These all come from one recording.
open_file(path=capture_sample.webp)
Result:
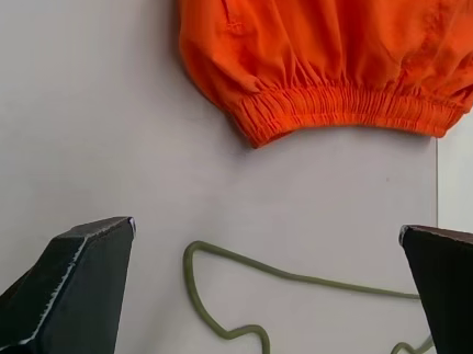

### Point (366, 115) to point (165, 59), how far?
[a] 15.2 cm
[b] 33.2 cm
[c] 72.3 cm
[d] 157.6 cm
a

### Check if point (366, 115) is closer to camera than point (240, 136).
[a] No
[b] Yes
a

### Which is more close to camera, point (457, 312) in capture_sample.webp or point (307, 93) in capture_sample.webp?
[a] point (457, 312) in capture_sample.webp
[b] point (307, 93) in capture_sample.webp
a

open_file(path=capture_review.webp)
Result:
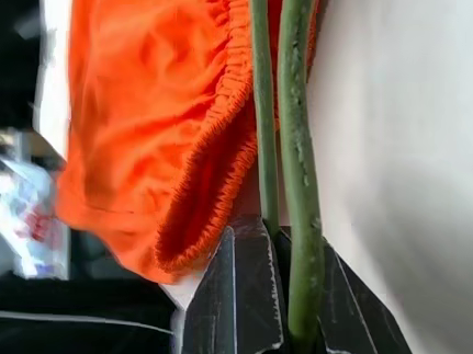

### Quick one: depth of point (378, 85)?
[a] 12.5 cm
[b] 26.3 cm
a

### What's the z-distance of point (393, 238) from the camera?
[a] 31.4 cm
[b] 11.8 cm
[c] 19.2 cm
b

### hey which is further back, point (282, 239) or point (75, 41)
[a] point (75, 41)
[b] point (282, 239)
a

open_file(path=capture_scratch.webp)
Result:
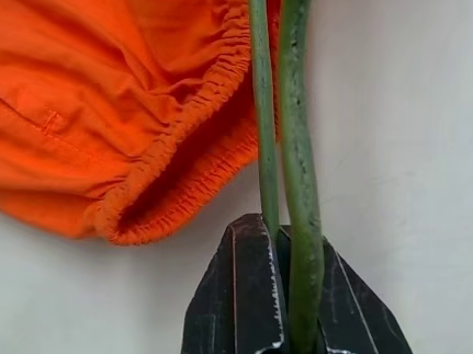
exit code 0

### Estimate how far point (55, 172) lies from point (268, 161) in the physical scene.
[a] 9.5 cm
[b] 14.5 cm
a

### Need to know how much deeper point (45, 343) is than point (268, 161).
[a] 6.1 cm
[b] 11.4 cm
a

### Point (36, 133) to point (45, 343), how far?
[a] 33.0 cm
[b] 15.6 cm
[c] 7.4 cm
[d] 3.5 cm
c

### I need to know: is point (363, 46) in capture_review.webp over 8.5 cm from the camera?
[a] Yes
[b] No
a

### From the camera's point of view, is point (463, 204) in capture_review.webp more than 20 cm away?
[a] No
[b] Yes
a

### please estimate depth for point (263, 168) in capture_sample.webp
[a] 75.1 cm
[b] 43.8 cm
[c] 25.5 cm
c

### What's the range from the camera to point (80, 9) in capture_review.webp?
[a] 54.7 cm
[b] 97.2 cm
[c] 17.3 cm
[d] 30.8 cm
d

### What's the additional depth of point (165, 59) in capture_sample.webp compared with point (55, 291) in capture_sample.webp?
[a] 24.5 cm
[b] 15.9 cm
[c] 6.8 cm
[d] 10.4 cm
b

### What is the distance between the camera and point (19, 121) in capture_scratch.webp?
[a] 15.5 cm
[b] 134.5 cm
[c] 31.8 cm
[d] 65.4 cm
a

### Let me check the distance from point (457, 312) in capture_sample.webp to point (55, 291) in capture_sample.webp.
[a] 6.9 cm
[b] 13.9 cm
a

